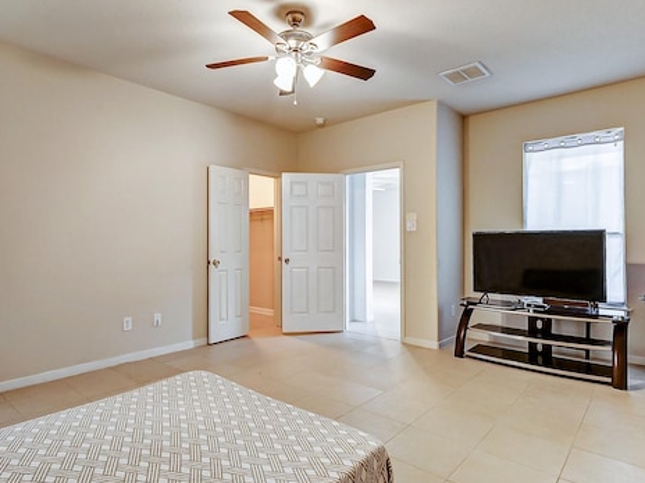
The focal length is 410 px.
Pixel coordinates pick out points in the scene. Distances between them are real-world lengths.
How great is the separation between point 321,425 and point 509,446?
1.49 metres

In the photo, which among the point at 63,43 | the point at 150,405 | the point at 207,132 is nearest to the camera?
the point at 150,405

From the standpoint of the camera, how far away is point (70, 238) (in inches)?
135

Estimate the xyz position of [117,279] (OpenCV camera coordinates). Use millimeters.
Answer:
(-1966, 360, 3763)

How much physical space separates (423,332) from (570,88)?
2948mm

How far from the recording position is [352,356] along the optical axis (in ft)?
13.9

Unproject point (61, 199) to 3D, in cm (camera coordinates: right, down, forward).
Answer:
(-227, -37, 337)

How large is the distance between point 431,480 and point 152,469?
1.48 metres

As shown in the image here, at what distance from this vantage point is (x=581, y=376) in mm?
3644

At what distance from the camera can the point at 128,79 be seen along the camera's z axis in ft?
12.3

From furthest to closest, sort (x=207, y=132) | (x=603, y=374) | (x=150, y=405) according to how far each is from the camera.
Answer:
(x=207, y=132) > (x=603, y=374) > (x=150, y=405)

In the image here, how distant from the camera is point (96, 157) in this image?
3.60 m

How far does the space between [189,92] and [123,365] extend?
280 cm

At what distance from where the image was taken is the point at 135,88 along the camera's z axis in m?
3.85

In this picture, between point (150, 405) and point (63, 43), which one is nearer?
point (150, 405)

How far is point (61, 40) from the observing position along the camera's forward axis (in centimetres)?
295

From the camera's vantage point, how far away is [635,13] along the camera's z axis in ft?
9.25

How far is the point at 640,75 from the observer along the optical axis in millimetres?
3920

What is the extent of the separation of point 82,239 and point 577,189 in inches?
192

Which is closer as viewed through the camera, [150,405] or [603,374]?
[150,405]

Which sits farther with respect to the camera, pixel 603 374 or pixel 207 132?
pixel 207 132

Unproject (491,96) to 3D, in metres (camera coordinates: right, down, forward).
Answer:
(1.79, -1.56, 4.41)

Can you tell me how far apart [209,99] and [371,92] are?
1757 millimetres
